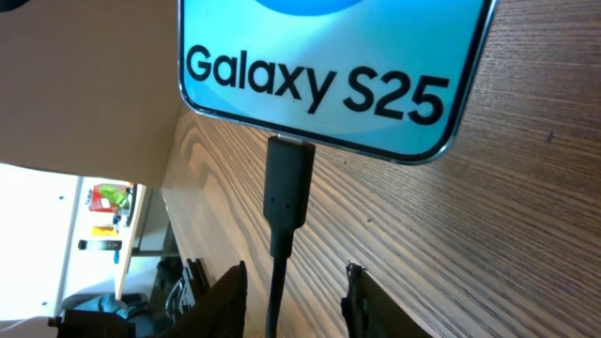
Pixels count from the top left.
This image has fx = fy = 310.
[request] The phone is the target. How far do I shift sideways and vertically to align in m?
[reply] 0.009 to the right / 0.063 up
